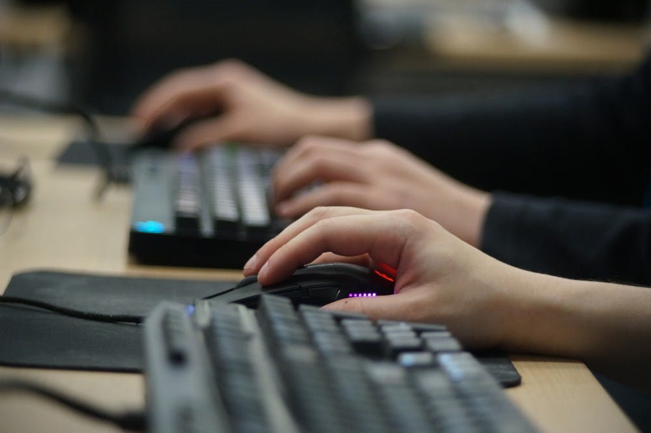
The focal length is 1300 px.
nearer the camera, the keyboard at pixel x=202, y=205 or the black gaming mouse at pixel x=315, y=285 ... the black gaming mouse
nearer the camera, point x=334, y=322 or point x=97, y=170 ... point x=334, y=322
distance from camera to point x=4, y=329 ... 33.9 inches
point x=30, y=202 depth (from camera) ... 45.5 inches
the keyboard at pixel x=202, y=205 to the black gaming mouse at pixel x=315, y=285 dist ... 9.7 inches
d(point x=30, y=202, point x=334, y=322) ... 17.8 inches
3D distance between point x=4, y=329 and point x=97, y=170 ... 18.1 inches
